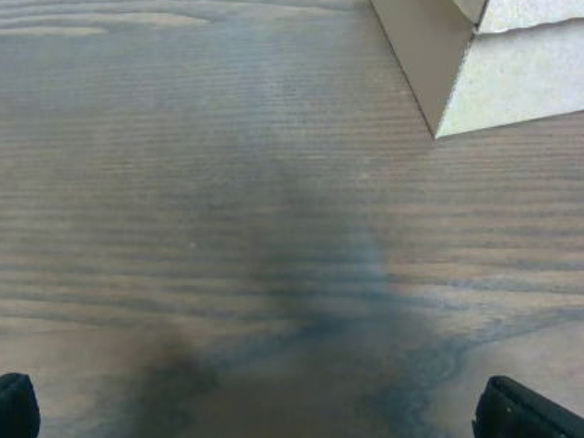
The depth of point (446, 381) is 17cm.
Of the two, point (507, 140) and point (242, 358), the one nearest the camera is point (242, 358).
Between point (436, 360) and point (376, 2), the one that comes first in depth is point (436, 360).
